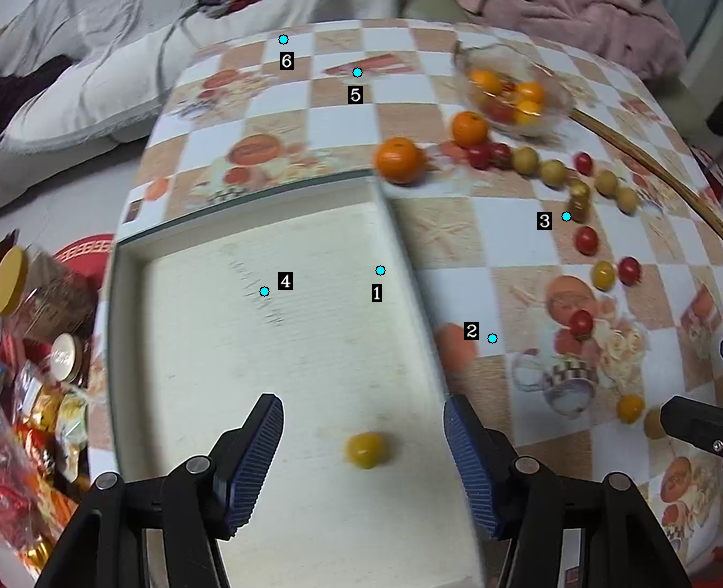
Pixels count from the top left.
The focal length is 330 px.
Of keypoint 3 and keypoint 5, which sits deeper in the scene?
keypoint 5
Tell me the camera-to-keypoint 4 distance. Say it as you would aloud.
twenty-two centimetres
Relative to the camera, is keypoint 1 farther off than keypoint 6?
no
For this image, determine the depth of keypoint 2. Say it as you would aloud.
twenty-one centimetres
